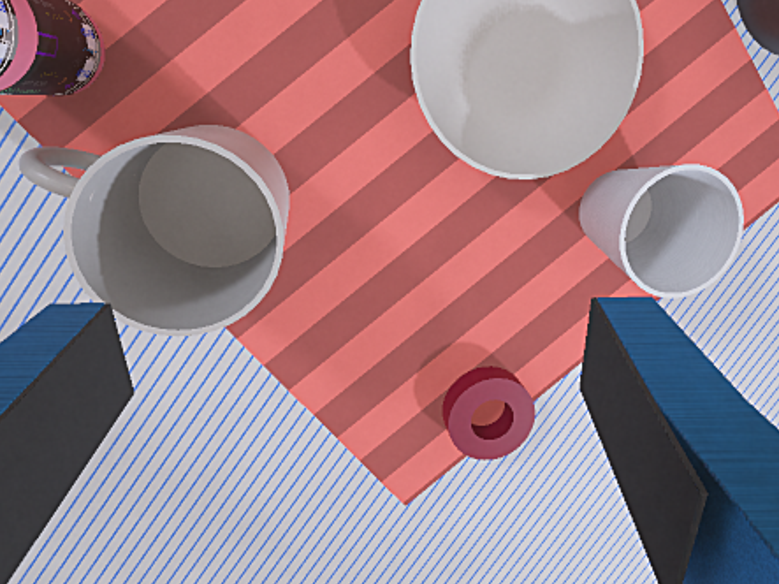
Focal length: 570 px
Input: I want to know the distance between the gripper fingertips and the bowl at column 526, row 50. I need it in mm. Roughly is fine.
Output: 316
Input: The roll of tape at column 496, row 431 relative to the end effector axis, up/down, as seen from the wrist camera? I need it in mm. Roughly is fine.
Output: 250 down
Input: relative position of the point at column 324, row 37 wrt fingertips in gripper coords
I need it in mm. Roughly is fine.
Output: 44 left, 20 up, 287 forward
